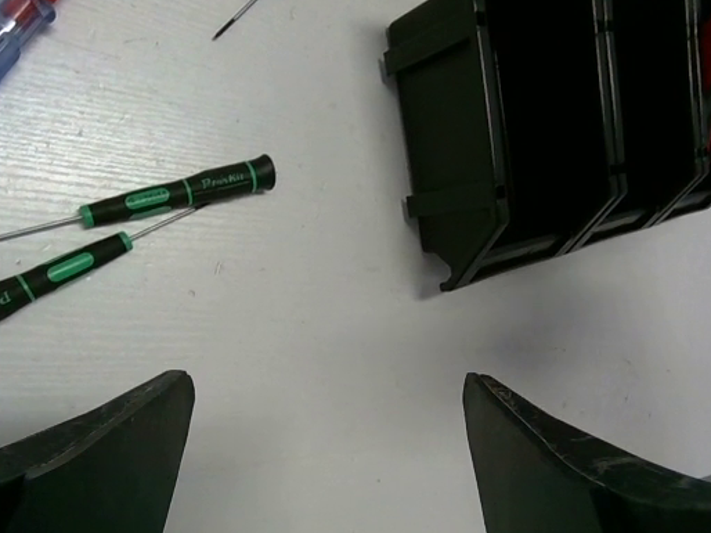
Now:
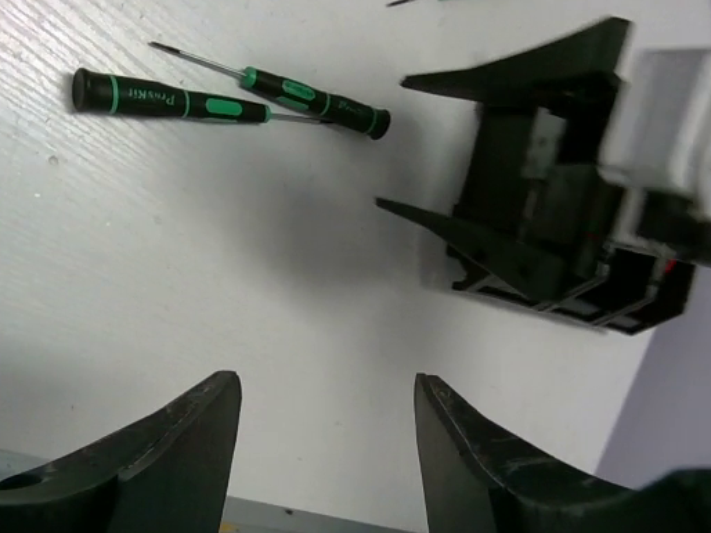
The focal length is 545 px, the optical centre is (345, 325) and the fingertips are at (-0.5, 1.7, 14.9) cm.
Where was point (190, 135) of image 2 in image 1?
[56, 308]
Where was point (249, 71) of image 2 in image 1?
[83, 211]
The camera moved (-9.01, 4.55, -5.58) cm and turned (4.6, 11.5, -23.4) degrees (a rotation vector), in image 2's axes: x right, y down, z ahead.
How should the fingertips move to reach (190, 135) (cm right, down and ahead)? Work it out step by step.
Match in image 1: (56, 308)
Lens distortion: small
Without the rotation = (56, 308) rotated by (-4.6, -11.5, 23.4) degrees = (-69, 199)
Shift in x = -69 - 190 = -259 px
Pixels from centre = -69 - 345 = -414 px
Depth = (focal length * move right - pixels from centre * move ahead) / shift = (545 * (-9.01) - (-414) * (-5.58)) / (-259) = (-4910.45 - 2310.12) / (-259) = -7220.57 / (-259) = 27.9 cm
Right of the camera = (x - centre x) * depth / focal length = (190 - 345) * 27.9 / 545 = -7.9 cm
Down from the camera = (y - centre y) * depth / focal length = (135 - 325) * 27.9 / 545 = -9.7 cm
Offset = (right, down, depth) - fingertips = (-7.9, -9.7, 27.9) - (-0.5, 1.7, 14.9) = (-7.4, -11.4, 13.0) cm
Between the fingers? no
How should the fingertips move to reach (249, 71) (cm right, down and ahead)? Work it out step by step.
Match in image 1: (83, 211)
Lens distortion: small
Without the rotation = (83, 211) rotated by (-4.6, -11.5, 23.4) degrees = (11, 118)
Shift in x = 11 - 249 = -238 px
Pixels from centre = 11 - 345 = -334 px
Depth = (focal length * move right - pixels from centre * move ahead) / shift = (545 * (-9.01) - (-334) * (-5.58)) / (-238) = (-4910.45 - 1863.72) / (-238) = -6774.17 / (-238) = 28.5 cm
Right of the camera = (x - centre x) * depth / focal length = (249 - 345) * 28.5 / 545 = -5.0 cm
Down from the camera = (y - centre y) * depth / focal length = (71 - 325) * 28.5 / 545 = -13.3 cm
Offset = (right, down, depth) - fingertips = (-5.0, -13.3, 28.5) - (-0.5, 1.7, 14.9) = (-4.5, -15.0, 13.6) cm
Between the fingers? no
